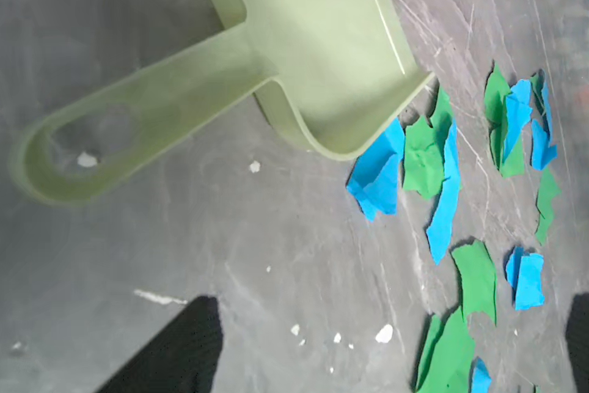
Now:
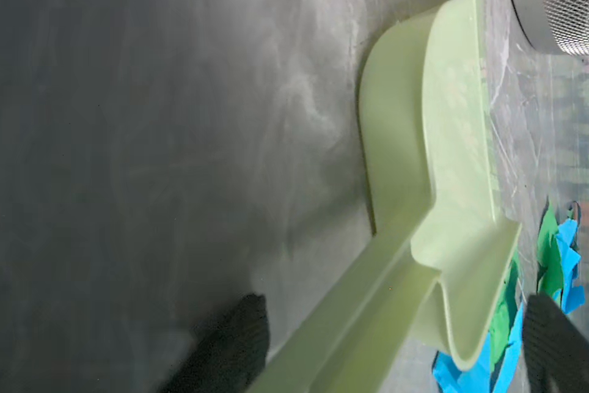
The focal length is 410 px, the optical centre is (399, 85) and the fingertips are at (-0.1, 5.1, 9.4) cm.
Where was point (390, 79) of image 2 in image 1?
out of view
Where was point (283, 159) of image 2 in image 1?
[120, 3]
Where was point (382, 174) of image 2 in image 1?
[224, 12]
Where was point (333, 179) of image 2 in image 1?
[182, 22]
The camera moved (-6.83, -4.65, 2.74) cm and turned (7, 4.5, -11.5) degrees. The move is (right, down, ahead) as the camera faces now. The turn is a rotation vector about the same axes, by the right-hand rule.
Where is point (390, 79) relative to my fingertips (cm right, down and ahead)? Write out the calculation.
In image 1: out of view, so can't triangulate
Depth by eye ~ 12.0 cm
Right of the camera = (x - centre x) * depth / focal length = (390 - 399) * 12.0 / 410 = -0.3 cm
Down from the camera = (y - centre y) * depth / focal length = (79 - 85) * 12.0 / 410 = -0.2 cm
From the fingertips = (right, down, depth) - fingertips = (-0.3, -0.2, 12.0) - (-0.1, 5.1, 9.4) = (-0.2, -5.3, 2.6) cm
Between the fingers? no
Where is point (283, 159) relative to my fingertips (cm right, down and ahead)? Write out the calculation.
In image 1: (120, 3)
Lens distortion: small
With the camera's turn undone = (120, 3) rotated by (-7, -4.5, 11.5) degrees = (97, -8)
Disparity in x = 97 - 283 = -186 px
Pixels from centre = 97 - 399 = -302 px
Depth = (focal length * move right - pixels from centre * move ahead) / disparity = (410 * (-6.83) - (-302) * 2.74) / (-186) = (-2800.3 - (-827.48)) / (-186) = -1972.82 / (-186) = 10.6 cm
Right of the camera = (x - centre x) * depth / focal length = (283 - 399) * 10.6 / 410 = -3.0 cm
Down from the camera = (y - centre y) * depth / focal length = (159 - 85) * 10.6 / 410 = 1.9 cm
From the fingertips = (right, down, depth) - fingertips = (-3.0, 1.9, 10.6) - (-0.1, 5.1, 9.4) = (-2.9, -3.2, 1.2) cm
Between the fingers? no
